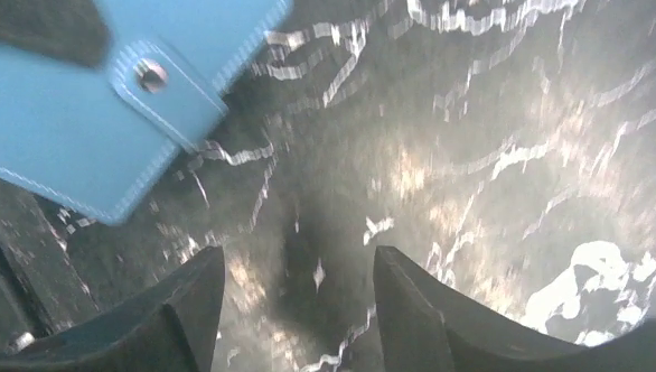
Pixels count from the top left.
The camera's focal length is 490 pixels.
Question: If you measured straight from point (x=68, y=234) to the holder at (x=53, y=110) with a ruler, what would you get in mm? Answer in JSON.
Answer: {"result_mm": 105}

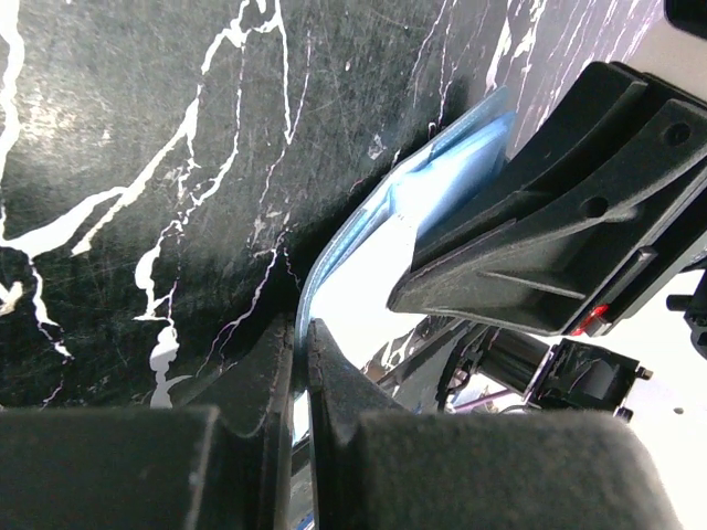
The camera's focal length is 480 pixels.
Question: If you measured straight from the card holder at (x=444, y=177) to point (x=378, y=25) with a ruler, what would you get in mm? Answer in JSON.
Answer: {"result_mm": 76}

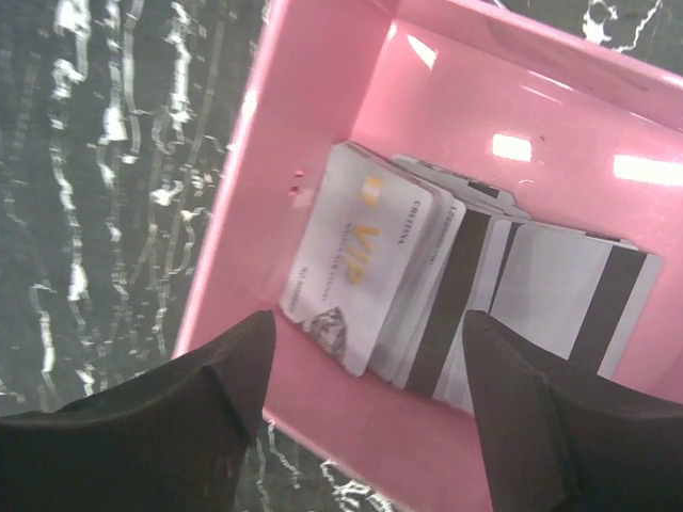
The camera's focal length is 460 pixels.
Question: If you measured straight from the pink tray at (x=284, y=128) to the credit cards at (x=423, y=288) with a ruler, what would you get in mm? Answer in JSON.
Answer: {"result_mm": 82}

